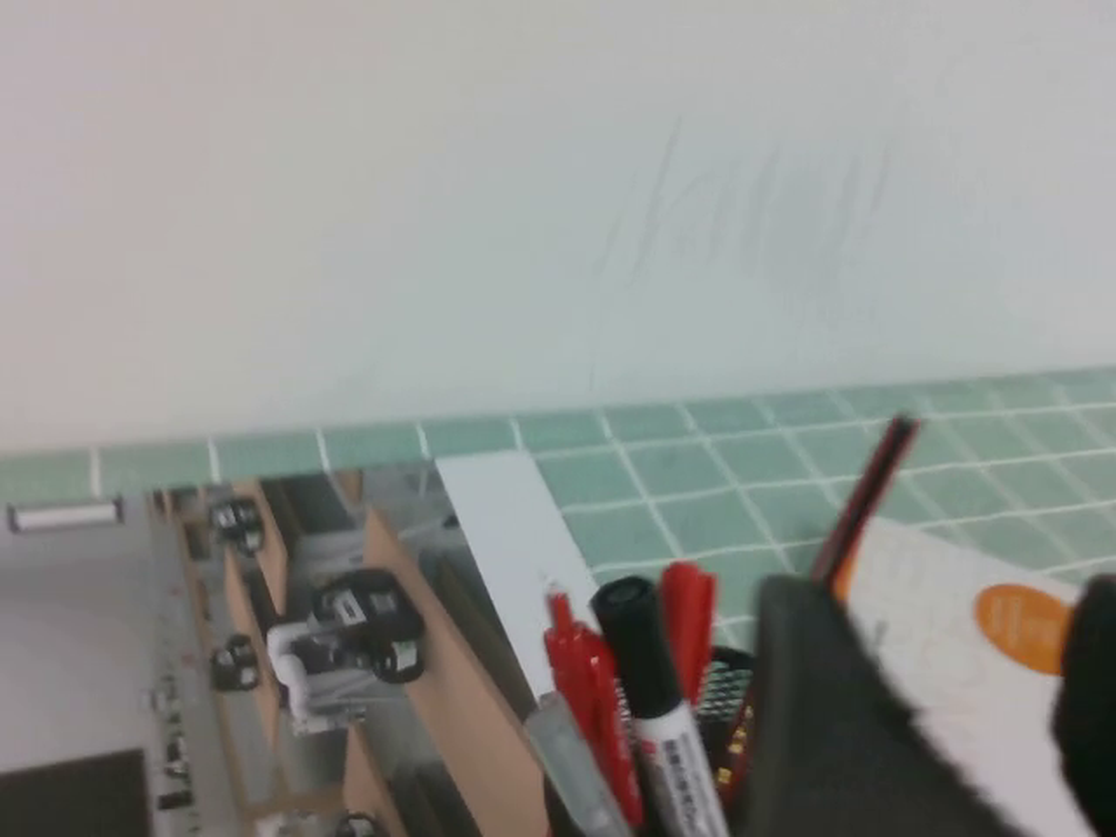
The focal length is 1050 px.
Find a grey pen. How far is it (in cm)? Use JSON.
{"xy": [585, 771], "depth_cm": 23.9}
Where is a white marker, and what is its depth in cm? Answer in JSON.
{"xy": [661, 715], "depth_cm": 25.4}
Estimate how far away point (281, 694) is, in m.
0.39
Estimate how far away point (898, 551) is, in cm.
50.4
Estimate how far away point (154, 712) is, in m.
0.38
